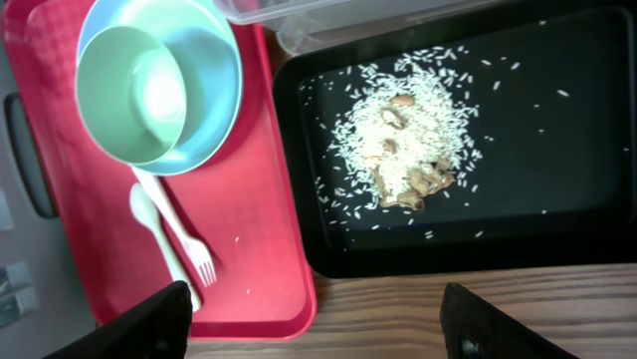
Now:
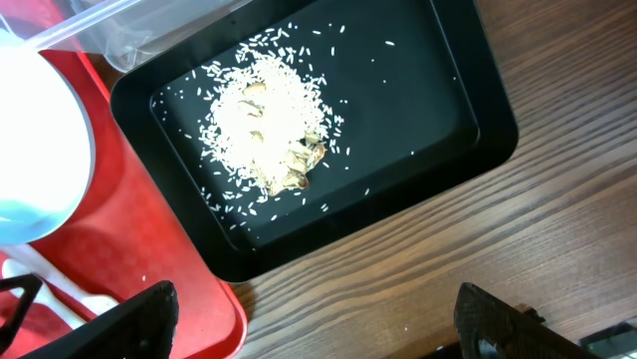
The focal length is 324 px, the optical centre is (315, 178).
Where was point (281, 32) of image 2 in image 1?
[449, 53]
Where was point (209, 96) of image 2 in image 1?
[356, 95]
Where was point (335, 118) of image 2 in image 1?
[474, 152]
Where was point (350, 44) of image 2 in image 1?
[519, 83]
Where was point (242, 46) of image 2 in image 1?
[405, 56]
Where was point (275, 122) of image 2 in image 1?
[412, 137]
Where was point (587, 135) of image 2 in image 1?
out of view
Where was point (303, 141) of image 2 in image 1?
[433, 164]
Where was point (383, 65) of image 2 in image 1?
[546, 114]
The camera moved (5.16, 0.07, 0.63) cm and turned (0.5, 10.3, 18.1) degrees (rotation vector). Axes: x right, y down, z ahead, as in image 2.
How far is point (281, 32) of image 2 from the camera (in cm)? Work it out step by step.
Match in image 1: (449, 53)
Lens distortion: small
With the camera's turn undone = (449, 53) rotated by (-0.5, -10.3, -18.1) degrees = (344, 37)
Parallax in x = 344 - 281 = 63 px
Pixels from centre = 344 - 315 = 29 px
Depth = (focal length × move right - pixels from centre × move ahead) / parallax = (324 × 5.16 - 29 × 0.63) / 63 = (1671.84 - 18.27) / 63 = 1653.57 / 63 = 26.2 cm
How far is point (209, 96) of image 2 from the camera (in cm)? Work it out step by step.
Match in image 1: (356, 95)
Lens distortion: small
With the camera's turn undone = (356, 95) rotated by (-0.5, -10.3, -18.1) degrees = (271, 98)
Parallax in x = 271 - 209 = 62 px
Pixels from centre = 271 - 315 = -44 px
Depth = (focal length × move right - pixels from centre × move ahead) / parallax = (324 × 5.16 - (-44) × 0.63) / 62 = (1671.84 - (-27.72)) / 62 = 1699.56 / 62 = 27.4 cm
